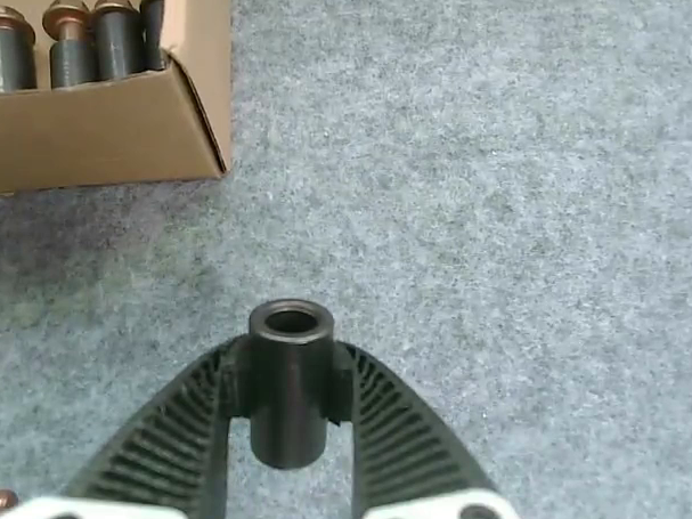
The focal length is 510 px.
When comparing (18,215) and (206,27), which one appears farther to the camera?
(18,215)

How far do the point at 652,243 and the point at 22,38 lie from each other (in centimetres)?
24.2

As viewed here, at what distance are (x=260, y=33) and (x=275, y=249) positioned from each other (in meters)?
0.10

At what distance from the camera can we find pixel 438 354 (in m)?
0.18

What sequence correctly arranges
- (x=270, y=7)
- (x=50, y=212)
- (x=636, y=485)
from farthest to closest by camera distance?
(x=270, y=7) > (x=50, y=212) > (x=636, y=485)

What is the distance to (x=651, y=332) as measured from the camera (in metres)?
0.18

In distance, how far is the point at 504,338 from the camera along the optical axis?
0.595ft

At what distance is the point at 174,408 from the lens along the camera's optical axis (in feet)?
0.33

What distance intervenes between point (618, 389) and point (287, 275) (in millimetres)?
121

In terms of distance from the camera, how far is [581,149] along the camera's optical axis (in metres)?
0.21

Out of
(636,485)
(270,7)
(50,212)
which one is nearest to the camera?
(636,485)

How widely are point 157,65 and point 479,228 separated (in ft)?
0.45

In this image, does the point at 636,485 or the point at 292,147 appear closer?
the point at 636,485

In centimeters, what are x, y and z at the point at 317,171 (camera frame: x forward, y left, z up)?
(20.4, 1.1, 3.5)

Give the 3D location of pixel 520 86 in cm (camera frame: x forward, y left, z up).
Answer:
(21.7, -7.4, 7.3)

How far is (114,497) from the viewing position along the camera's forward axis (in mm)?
79

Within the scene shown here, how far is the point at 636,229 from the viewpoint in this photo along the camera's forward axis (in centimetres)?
19.5

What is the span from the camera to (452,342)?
18.1cm

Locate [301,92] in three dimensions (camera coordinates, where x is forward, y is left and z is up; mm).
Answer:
(218, 19, 70)

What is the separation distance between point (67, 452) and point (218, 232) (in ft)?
0.29

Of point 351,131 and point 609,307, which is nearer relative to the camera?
point 609,307

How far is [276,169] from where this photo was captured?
0.20 metres

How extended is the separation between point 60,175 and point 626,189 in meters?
0.21
